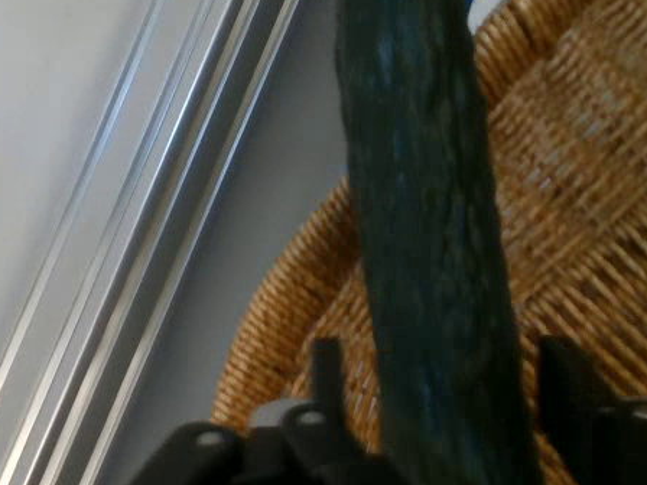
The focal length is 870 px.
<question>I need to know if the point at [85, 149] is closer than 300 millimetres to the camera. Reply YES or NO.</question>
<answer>NO</answer>
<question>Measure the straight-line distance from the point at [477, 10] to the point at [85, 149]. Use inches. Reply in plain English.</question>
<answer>The Euclidean distance from the point at [477, 10] to the point at [85, 149] measures 8.5 inches.</answer>
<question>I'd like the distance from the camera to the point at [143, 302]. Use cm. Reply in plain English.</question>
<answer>Seen from the camera, the point at [143, 302] lies at a depth of 42.3 centimetres.</answer>
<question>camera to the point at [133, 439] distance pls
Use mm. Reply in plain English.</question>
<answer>In this image, the depth of the point at [133, 439] is roughly 450 millimetres.</answer>
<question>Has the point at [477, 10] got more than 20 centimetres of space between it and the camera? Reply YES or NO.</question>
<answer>YES</answer>
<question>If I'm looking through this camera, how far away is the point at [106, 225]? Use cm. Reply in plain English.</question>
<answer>The distance from the camera to the point at [106, 225] is 42.2 centimetres.</answer>
